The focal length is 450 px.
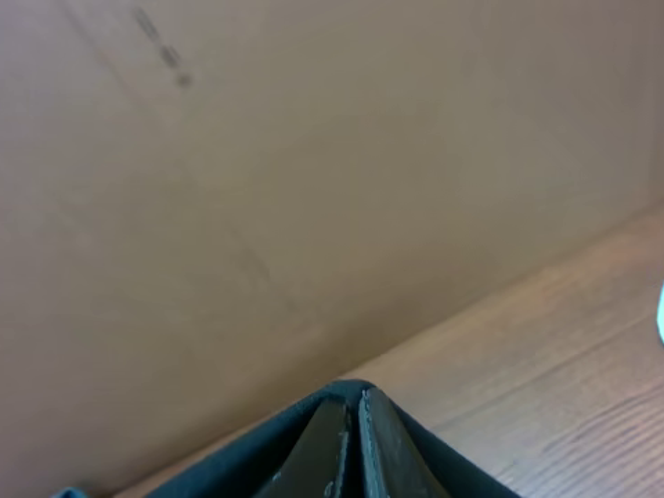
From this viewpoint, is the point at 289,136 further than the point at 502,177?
No

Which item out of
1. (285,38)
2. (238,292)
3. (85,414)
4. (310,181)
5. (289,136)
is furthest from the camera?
(85,414)

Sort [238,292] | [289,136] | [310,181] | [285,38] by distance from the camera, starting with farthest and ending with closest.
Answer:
[238,292], [310,181], [289,136], [285,38]

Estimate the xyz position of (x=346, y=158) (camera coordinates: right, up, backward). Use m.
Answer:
(0.018, 0.111, -0.547)

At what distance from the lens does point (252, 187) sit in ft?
1.76

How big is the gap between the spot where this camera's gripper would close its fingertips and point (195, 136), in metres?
0.45

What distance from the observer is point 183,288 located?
1.942ft

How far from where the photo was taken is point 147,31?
42.2 centimetres

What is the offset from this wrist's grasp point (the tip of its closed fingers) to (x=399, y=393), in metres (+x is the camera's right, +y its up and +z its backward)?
(0.103, -0.196, -0.618)

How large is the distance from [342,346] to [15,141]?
0.51 metres

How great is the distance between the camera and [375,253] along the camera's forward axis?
64.4 centimetres

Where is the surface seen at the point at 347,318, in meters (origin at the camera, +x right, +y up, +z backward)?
(0.026, -0.109, -0.706)

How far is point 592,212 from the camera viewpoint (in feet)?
2.35

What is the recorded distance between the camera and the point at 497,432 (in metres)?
0.61

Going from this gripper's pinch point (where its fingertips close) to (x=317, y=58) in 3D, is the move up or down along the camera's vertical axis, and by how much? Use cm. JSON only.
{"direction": "up", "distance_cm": 23.6}

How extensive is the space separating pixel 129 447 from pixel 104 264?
36.7 centimetres

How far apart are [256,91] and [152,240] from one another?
8.43 inches

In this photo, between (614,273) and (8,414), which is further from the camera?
(614,273)

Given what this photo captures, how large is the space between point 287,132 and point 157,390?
43.9 cm

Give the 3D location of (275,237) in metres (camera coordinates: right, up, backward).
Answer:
(-0.071, 0.015, -0.585)

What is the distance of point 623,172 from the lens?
68.1 centimetres

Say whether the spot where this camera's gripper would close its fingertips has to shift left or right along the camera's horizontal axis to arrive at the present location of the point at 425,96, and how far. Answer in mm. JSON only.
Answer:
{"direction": "right", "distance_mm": 107}

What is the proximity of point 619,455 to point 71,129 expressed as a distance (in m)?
0.71

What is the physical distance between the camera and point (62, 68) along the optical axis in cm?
42.1

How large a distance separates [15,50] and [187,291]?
1.024 feet

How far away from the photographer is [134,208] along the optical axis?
51.4 centimetres

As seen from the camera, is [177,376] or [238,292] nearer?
[238,292]
